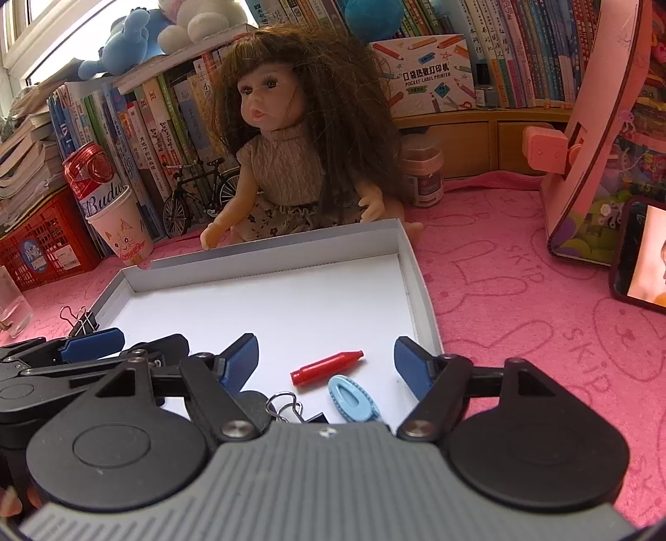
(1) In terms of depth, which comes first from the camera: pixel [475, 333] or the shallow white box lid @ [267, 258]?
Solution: Pixel [475, 333] is the nearer one.
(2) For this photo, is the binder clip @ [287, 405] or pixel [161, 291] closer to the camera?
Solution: The binder clip @ [287, 405] is nearer the lens.
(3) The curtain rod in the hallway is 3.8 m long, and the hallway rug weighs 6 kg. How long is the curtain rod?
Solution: 3.8 m
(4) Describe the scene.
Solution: A long-haired doll sits on a pink patterned cloth behind a shallow white tray holding a few small items. Rows of books, plush toys, a model bicycle and a red can in a paper cup are around it. Dark gripper jaws with blue pads reach in from the bottom of the view.
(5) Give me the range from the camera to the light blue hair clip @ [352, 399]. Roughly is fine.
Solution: About 0.15 m from the camera.
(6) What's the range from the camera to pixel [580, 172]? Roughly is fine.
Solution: Estimated at 0.17 m.
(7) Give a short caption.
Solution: A doll sits behind a shallow white tray on a pink cloth, with books in the background.
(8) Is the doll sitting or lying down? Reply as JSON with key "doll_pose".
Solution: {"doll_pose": "sitting"}
